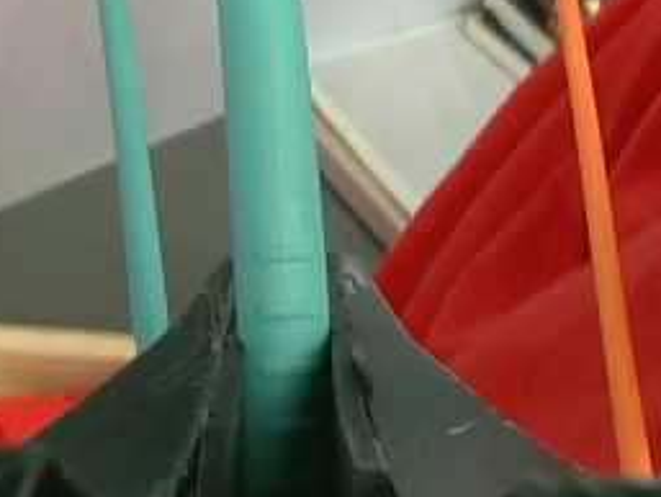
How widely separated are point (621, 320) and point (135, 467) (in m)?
0.201

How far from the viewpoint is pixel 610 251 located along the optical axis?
269mm

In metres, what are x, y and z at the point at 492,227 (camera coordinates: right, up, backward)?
(0.073, 0.010, -0.463)

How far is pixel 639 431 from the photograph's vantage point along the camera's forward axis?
0.242 meters

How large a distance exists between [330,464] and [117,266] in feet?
1.984

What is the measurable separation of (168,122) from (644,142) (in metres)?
0.467

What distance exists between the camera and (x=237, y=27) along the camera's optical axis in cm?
11.4

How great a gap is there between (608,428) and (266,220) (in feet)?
0.684

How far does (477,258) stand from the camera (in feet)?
1.504

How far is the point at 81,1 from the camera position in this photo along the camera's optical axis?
59.0 cm

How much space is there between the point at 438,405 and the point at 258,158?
3.5 centimetres

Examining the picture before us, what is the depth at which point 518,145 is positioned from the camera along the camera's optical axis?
0.454 meters

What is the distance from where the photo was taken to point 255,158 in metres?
0.111

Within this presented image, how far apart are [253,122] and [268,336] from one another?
0.078 ft

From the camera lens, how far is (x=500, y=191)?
18.01 inches

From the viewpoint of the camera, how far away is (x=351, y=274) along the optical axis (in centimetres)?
13.9

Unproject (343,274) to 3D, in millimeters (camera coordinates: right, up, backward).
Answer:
(2, -3, -138)

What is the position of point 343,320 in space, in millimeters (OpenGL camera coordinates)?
(1, -8, -117)
